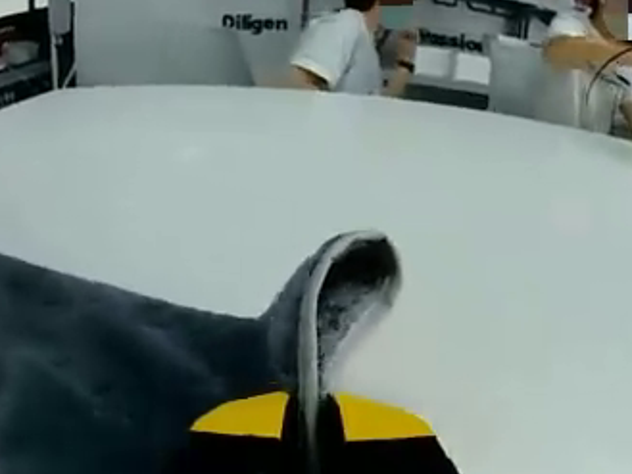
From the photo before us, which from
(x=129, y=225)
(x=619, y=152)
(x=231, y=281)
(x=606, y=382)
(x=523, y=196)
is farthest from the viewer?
(x=619, y=152)

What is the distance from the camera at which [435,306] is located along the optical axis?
311 mm

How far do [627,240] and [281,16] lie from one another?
254.0 centimetres

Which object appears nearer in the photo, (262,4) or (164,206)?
(164,206)

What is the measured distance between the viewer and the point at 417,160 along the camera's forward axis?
60.6 cm

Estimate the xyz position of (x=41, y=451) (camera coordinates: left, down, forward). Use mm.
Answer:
(140, 116, 153)

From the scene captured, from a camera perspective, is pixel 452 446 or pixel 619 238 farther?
pixel 619 238

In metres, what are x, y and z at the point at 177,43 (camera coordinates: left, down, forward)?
(0.925, -1.273, 2.357)

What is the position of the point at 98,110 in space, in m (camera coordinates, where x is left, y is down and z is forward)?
(0.509, -0.286, 0.816)

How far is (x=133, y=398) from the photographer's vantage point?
0.644 feet

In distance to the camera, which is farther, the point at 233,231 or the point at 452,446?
the point at 233,231

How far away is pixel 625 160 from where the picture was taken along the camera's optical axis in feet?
2.506

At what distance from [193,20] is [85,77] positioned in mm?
866

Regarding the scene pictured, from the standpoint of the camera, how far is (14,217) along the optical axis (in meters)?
0.375

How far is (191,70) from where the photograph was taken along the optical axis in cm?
246.0

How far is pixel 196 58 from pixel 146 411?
2681 mm

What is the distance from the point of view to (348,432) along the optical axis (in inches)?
3.59

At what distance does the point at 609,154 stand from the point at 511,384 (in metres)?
0.868

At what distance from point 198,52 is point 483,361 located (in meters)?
2.685

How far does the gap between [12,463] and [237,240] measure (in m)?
0.276

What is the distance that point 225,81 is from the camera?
2.545 meters

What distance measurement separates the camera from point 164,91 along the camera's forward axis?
1011 mm

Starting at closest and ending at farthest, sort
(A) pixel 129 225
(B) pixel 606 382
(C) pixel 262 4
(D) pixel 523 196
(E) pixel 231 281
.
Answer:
(B) pixel 606 382, (E) pixel 231 281, (A) pixel 129 225, (D) pixel 523 196, (C) pixel 262 4
